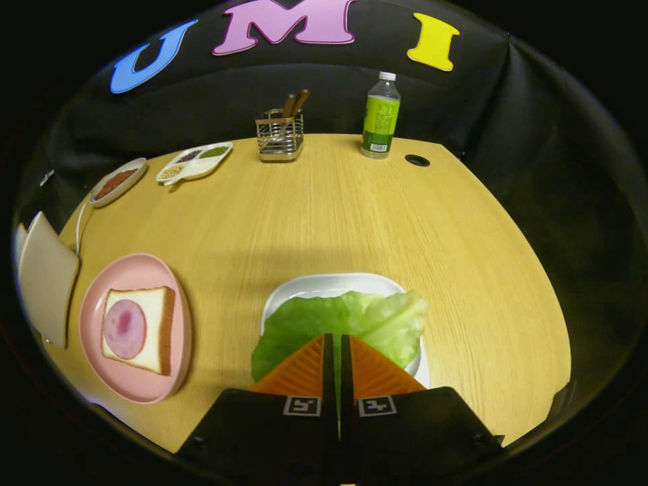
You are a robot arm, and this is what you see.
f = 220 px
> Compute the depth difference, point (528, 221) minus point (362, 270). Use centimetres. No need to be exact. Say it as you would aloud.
twenty-six centimetres
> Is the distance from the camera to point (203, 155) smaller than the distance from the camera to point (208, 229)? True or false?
false
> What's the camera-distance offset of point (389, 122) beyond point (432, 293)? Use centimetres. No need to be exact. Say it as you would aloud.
fourteen centimetres
